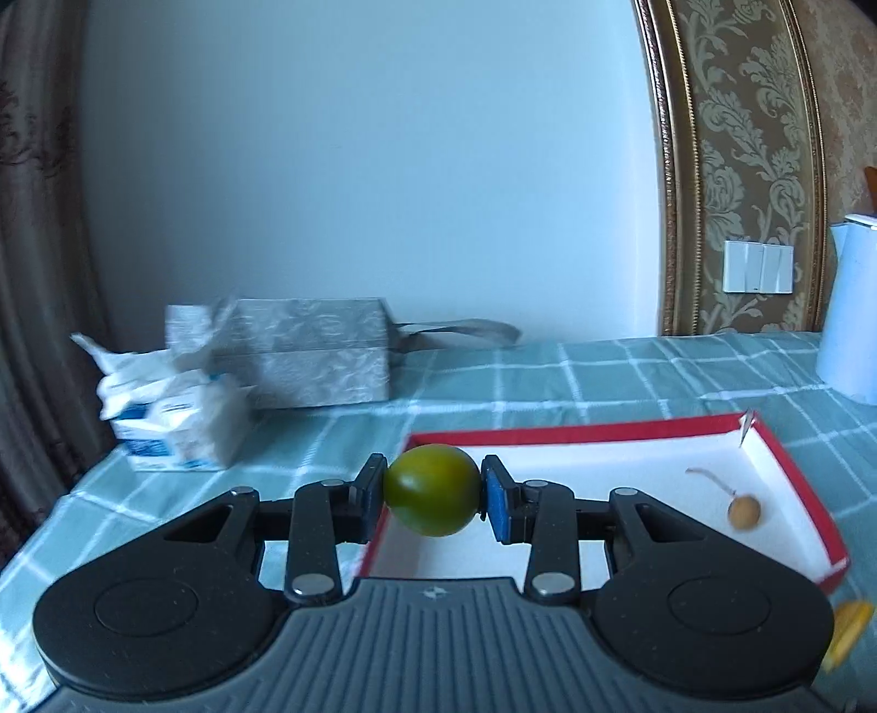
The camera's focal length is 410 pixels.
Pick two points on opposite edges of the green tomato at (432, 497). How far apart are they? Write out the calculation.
Actual span ~ 3.1 cm
Opposite edges: (432, 444), (432, 536)
Span in the image = 536 - 444 = 92 px
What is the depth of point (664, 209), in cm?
52.3
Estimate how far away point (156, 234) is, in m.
0.719
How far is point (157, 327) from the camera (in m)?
0.809
